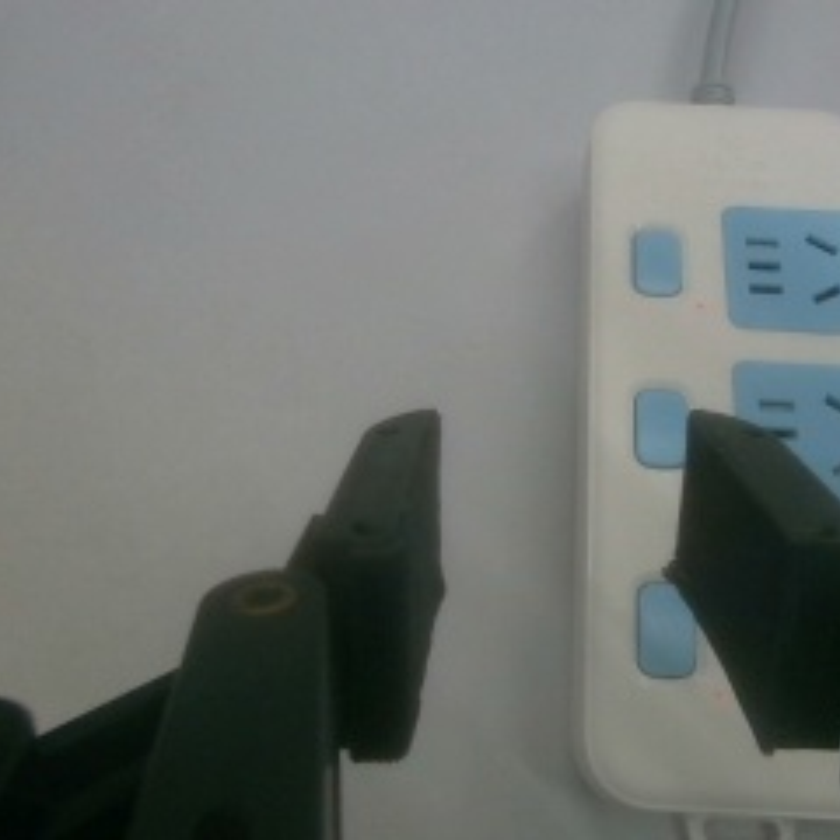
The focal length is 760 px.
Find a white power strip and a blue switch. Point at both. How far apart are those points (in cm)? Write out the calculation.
White power strip: at (740, 306), depth ≈ 17.5 cm
Blue switch: at (663, 617), depth ≈ 14.9 cm
Offset across the image ≈ 6.9 cm
Depth offset = 17.5 - 14.9 = 2.6 cm
Distance = √(offset across the image² + depth offset²) = √(6.9² + 2.6²) = 7.4 cm
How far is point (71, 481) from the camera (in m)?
0.189
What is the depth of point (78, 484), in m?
0.189
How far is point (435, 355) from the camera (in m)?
0.204
